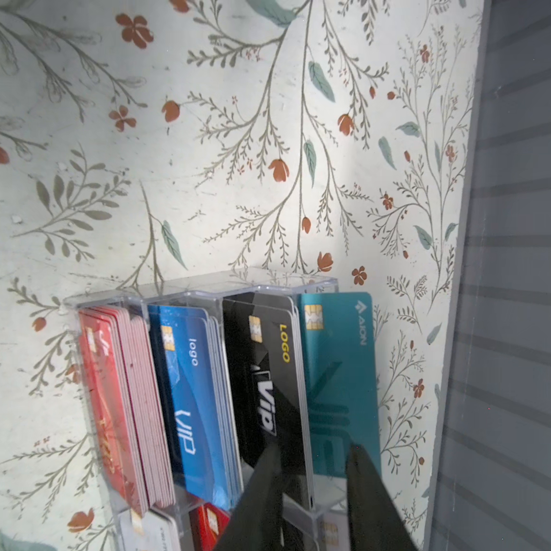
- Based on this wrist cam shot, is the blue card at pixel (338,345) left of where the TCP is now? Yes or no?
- No
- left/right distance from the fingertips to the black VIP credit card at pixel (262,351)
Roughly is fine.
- 2 centimeters left
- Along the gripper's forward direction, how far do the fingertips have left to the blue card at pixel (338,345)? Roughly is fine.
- 6 centimeters
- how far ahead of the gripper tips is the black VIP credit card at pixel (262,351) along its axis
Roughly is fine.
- 6 centimeters
